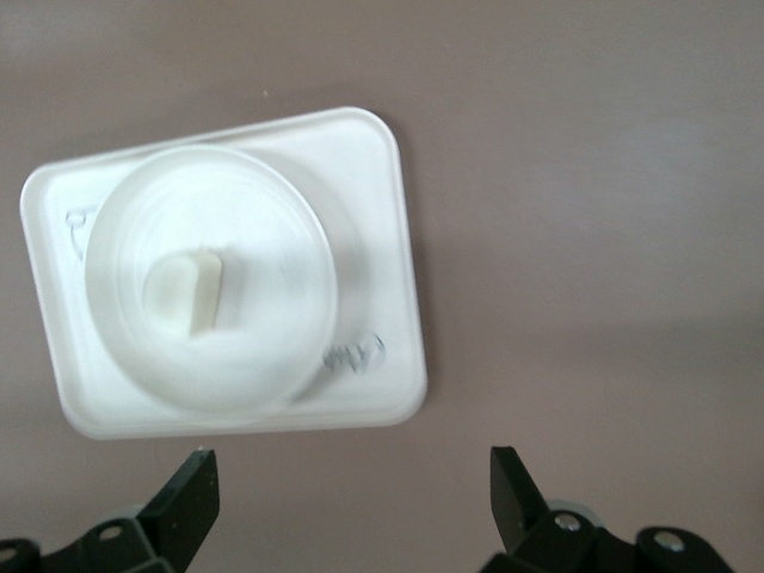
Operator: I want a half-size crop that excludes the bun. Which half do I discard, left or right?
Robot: left
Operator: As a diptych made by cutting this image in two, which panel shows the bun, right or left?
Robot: left
